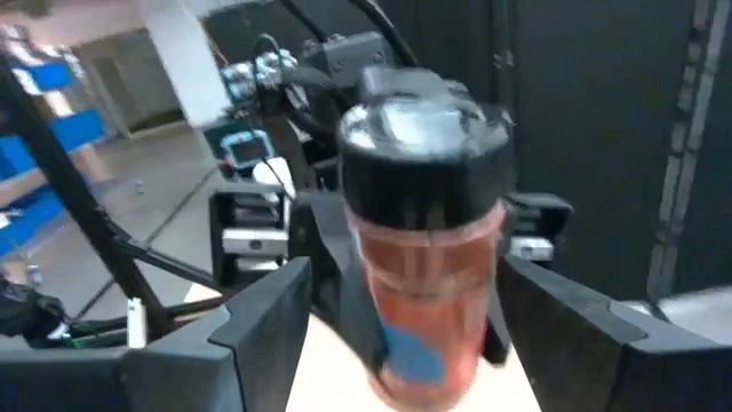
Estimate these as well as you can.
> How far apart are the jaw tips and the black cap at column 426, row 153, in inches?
My estimate: 1.6 in.
